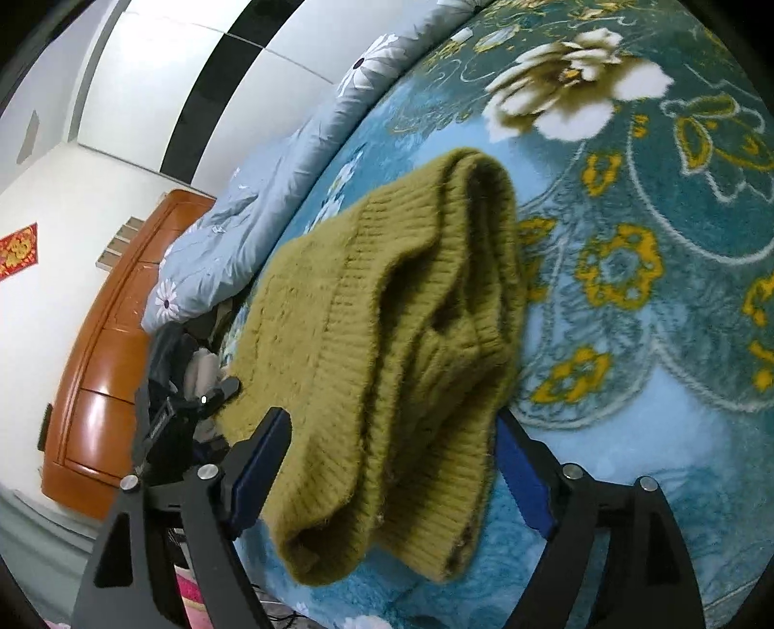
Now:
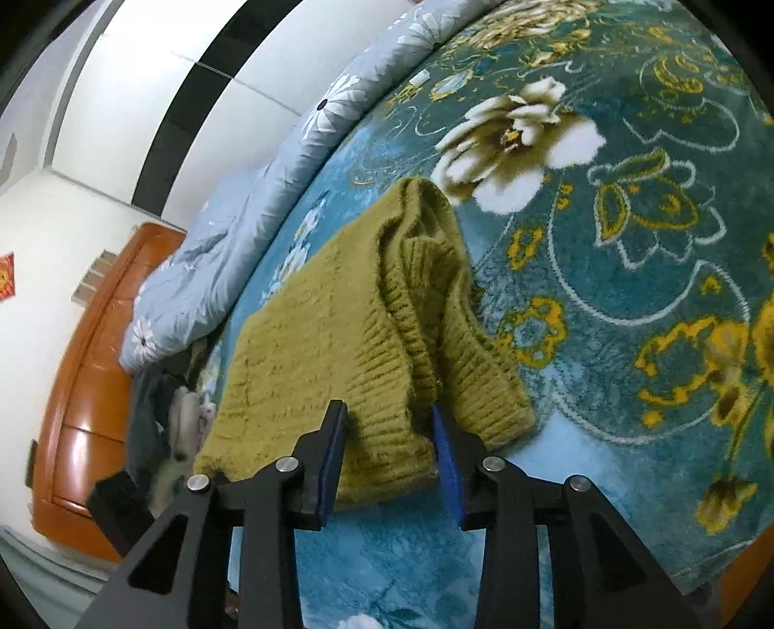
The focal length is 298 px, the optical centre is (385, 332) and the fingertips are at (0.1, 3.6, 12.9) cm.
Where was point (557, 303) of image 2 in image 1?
[648, 232]
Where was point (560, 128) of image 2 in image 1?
[623, 68]
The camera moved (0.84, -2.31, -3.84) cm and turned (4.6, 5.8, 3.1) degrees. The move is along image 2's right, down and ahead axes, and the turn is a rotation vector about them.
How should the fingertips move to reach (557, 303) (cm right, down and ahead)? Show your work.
Same point in image 1: (648, 232)
Lens distortion: too large to triangulate
Depth ~ 12.7 cm
Right of the camera ~ 8.3 cm
Down from the camera ~ -1.4 cm
Offset = (right, down, depth) - fingertips = (8.3, -1.4, 12.7) - (0.1, 3.6, 12.9) = (8.2, -5.0, -0.2) cm
Is that point where the fingertips would close? no
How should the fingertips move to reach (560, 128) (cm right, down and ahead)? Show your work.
Same point in image 1: (623, 68)
Lens distortion: too large to triangulate
Depth ~ 14.2 cm
Right of the camera ~ 12.2 cm
Down from the camera ~ -14.2 cm
Offset = (right, down, depth) - fingertips = (12.2, -14.2, 14.2) - (0.1, 3.6, 12.9) = (12.1, -17.8, 1.3) cm
Is that point where the fingertips would close? no
